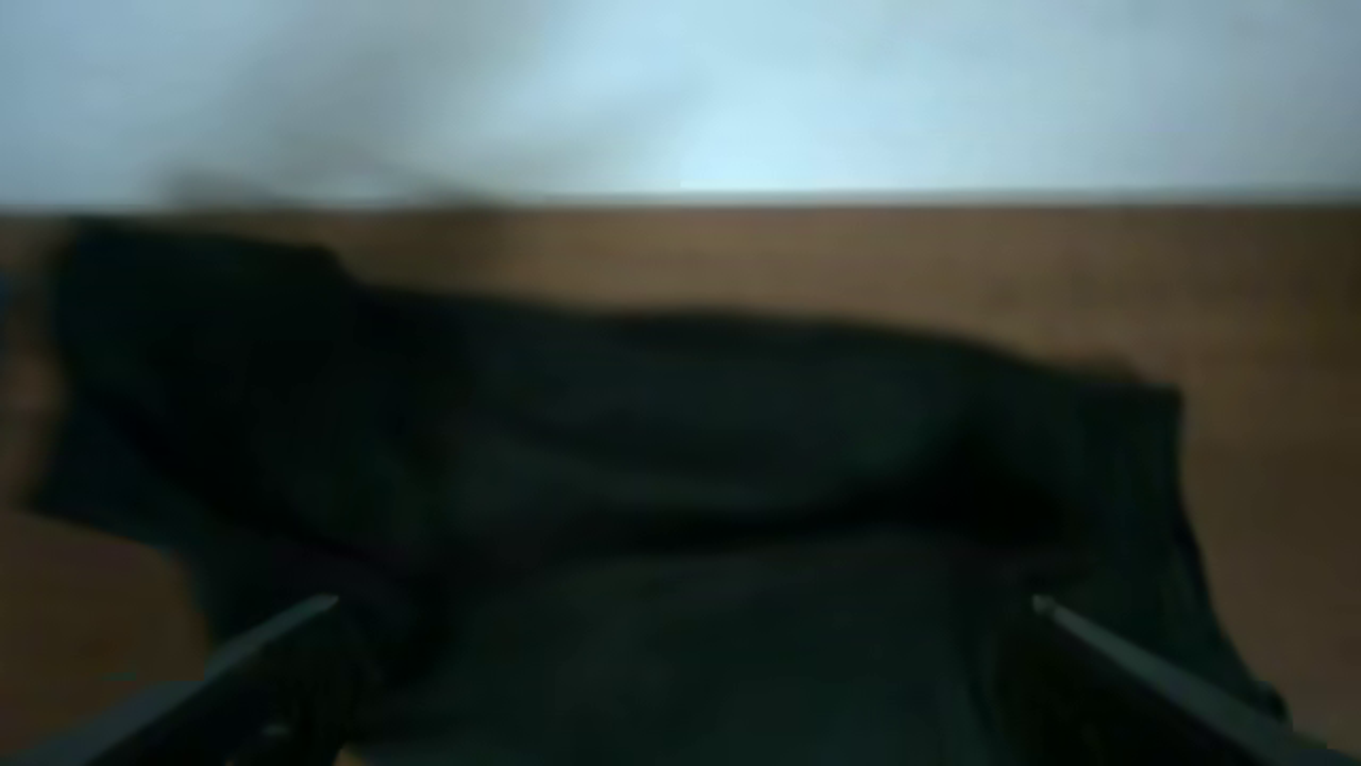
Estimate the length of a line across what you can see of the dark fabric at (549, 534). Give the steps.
Real size: about 65.8 cm
Edges: (54, 465), (1219, 629)
Size in pixels = sqrt((1219 - 54)^2 + (629 - 465)^2) = 1176 px
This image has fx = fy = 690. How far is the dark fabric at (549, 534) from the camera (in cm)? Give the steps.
Depth = focal length * real size / size in pixels = 690 * 65.8 / 1176 = 38.6 cm
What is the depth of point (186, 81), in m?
0.374
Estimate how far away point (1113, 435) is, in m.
0.364
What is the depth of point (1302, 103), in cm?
33.4
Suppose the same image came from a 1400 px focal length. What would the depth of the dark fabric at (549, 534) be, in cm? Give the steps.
Depth = focal length * real size / size in pixels = 1400 * 65.8 / 1176 = 78.3 cm
